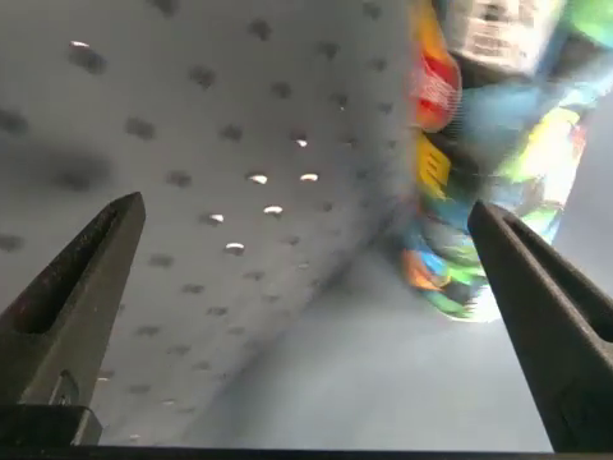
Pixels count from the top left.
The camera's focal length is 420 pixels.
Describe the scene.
Two dark gripper fingers reach in from the left and right edges over a grey surface. A pale grey panel dotted with small holes fills the upper left, and a blurry, multicoloured packaged item is at the upper right.
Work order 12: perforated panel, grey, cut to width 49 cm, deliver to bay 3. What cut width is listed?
49 cm
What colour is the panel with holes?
The panel with holes is grey.
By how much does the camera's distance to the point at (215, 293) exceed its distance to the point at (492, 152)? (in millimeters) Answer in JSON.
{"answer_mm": 55}
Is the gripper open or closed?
Open
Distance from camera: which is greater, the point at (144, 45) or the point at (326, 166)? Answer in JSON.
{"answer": "point at (326, 166)"}
